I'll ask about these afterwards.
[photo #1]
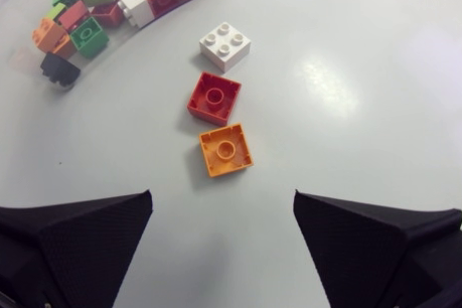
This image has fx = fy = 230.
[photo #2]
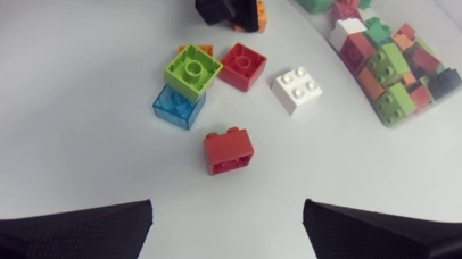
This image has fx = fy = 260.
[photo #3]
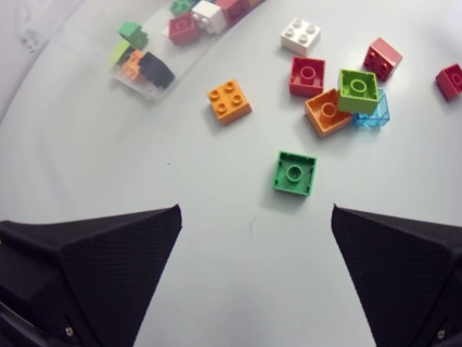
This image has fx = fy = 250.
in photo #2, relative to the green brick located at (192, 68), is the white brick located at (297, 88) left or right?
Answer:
right
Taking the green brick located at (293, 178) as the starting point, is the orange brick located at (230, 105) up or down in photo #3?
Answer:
up
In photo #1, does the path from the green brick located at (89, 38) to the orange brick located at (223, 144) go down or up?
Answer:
down
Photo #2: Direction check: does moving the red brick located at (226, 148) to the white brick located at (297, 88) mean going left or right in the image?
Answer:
right
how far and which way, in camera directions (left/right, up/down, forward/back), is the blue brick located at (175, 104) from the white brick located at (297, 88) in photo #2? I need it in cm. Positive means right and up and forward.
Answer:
-10.0, -1.7, -1.6
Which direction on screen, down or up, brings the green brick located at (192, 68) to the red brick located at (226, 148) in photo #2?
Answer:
down
